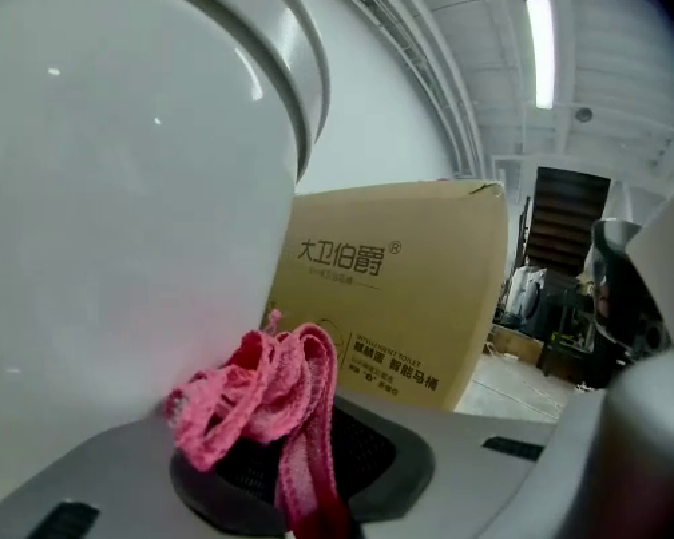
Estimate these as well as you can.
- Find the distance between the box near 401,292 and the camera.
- 48.0 centimeters
